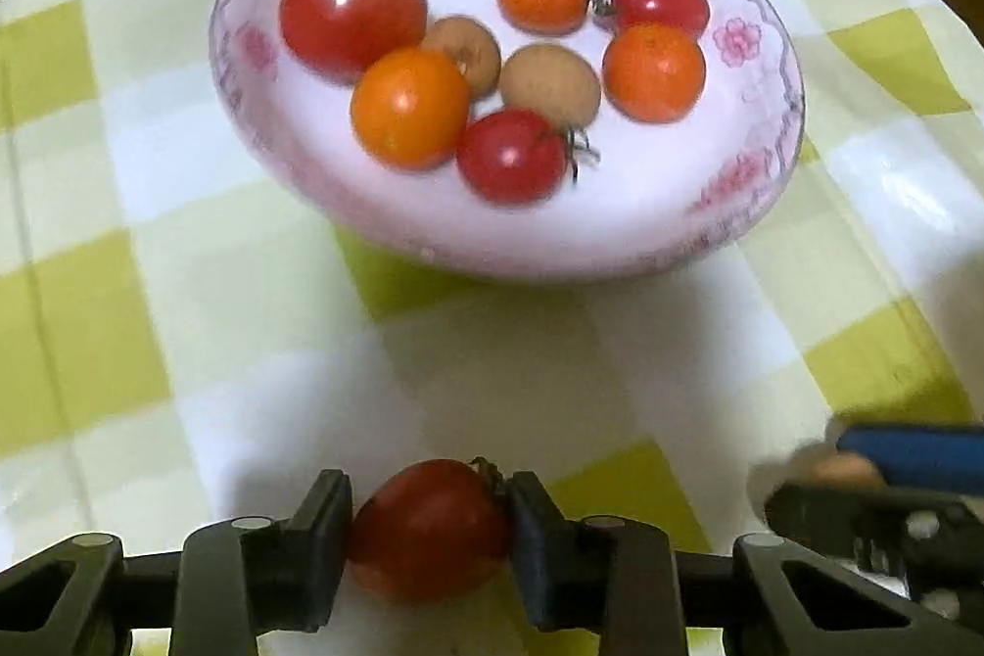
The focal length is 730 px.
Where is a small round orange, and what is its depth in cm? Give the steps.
Location: (410, 100)
Endpoints: (399, 169), (419, 47)
Size in pixels = √((419 − 399)² + (169 − 47)²) = 124 px
Real size ≈ 3.4 cm
Depth = focal length × real size ÷ size in pixels = 730 × 3.4 ÷ 124 = 20.0 cm
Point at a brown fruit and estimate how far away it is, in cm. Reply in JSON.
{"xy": [459, 37], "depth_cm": 20.5}
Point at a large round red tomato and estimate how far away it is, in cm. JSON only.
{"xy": [350, 7], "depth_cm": 19.3}
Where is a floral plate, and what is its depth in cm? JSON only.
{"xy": [666, 192], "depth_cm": 20.9}
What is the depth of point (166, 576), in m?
0.093
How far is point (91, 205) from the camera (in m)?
0.205
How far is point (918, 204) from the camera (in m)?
0.222
